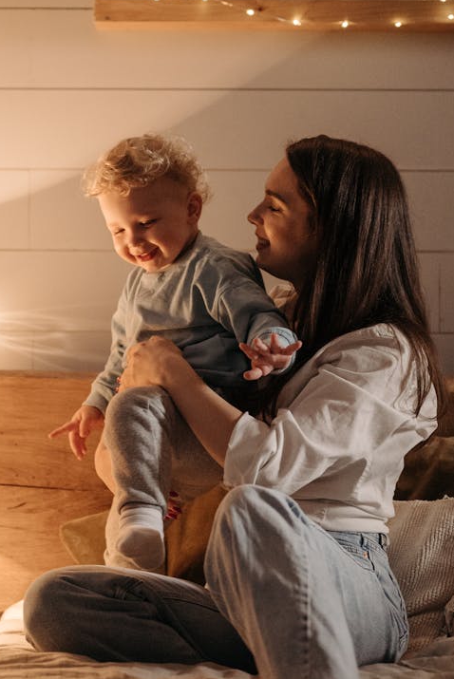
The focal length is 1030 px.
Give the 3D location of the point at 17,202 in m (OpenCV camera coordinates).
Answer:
(-0.51, -0.34, 2.51)

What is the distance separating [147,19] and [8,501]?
1.18m

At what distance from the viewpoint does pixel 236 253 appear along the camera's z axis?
1905 millimetres

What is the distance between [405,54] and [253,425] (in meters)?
1.38

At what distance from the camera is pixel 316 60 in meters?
2.56

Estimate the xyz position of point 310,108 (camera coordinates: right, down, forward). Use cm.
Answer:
(21, -57, 256)

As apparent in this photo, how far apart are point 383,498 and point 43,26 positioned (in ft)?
4.96

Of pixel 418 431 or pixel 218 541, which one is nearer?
pixel 218 541

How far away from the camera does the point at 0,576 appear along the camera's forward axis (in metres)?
2.28

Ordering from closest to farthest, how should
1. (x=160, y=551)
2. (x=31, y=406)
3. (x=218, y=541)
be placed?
(x=218, y=541) → (x=160, y=551) → (x=31, y=406)

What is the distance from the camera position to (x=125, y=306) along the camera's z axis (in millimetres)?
2049

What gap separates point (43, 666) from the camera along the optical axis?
1458 mm

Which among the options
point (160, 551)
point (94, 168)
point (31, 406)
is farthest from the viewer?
point (31, 406)

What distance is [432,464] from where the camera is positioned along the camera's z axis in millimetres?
2121

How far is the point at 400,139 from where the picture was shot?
258cm

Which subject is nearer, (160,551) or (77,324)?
(160,551)

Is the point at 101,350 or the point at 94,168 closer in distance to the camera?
the point at 94,168

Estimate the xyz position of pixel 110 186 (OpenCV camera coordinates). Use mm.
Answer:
(-213, -280, 1886)

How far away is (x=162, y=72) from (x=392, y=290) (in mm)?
1041

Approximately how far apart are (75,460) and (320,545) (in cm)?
104

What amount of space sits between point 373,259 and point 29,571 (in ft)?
3.52

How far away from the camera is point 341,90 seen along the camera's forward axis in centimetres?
257

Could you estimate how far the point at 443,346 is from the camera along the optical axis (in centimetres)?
258
